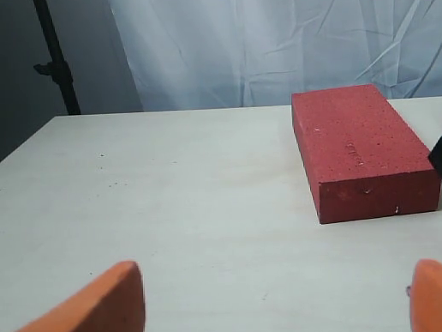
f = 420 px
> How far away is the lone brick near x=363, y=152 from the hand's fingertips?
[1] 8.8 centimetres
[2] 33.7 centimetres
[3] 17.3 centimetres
[2] 33.7 centimetres
